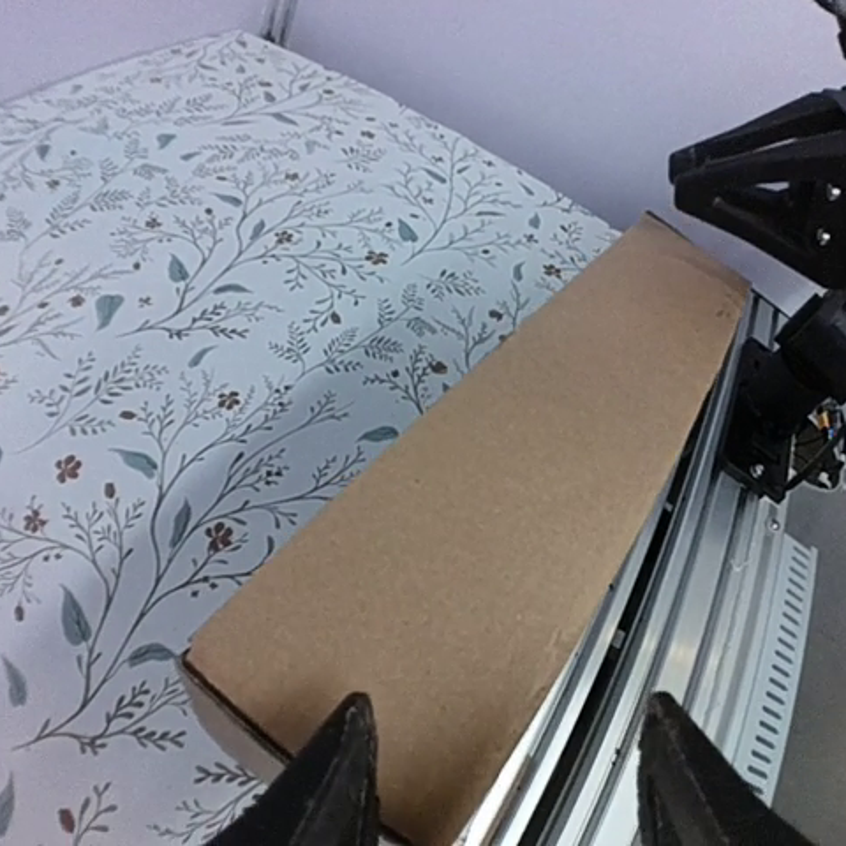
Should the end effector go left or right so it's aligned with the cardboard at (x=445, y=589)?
Left
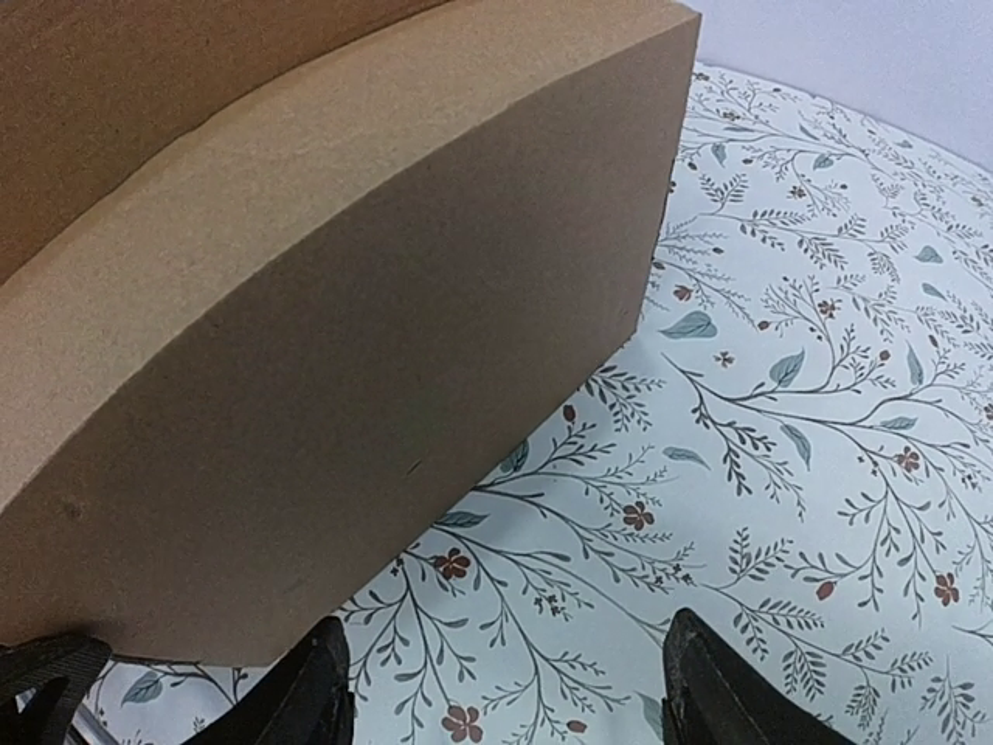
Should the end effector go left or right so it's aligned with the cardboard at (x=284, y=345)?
Left
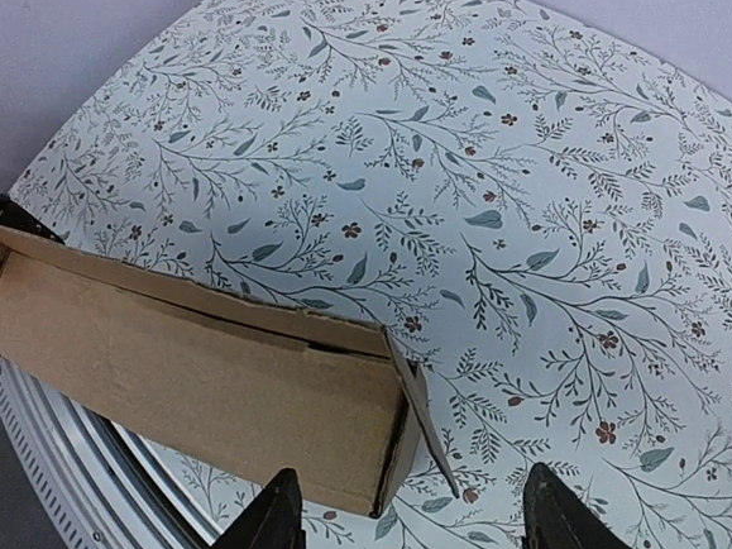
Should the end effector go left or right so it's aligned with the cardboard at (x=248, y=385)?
Left
